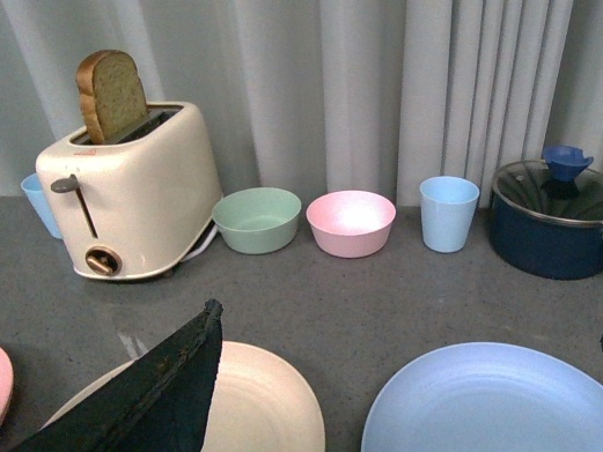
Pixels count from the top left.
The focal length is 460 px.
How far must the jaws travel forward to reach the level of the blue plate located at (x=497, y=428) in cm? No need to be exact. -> 17
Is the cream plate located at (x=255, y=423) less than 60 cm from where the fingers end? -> Yep.
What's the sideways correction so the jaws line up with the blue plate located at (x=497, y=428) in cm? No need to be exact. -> right by 10
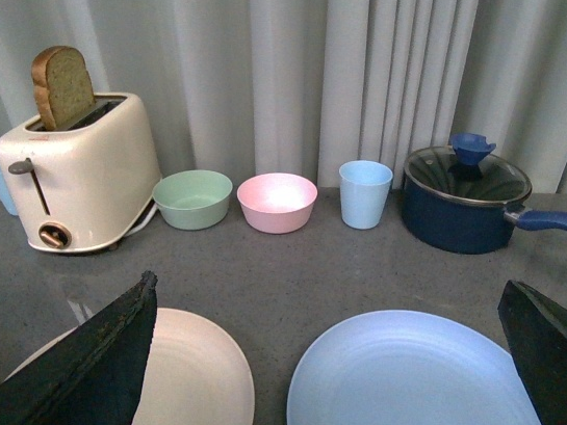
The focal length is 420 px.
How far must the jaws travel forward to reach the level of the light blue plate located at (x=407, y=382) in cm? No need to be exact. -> 17
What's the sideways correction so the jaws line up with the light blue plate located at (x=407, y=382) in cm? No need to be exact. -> right by 10
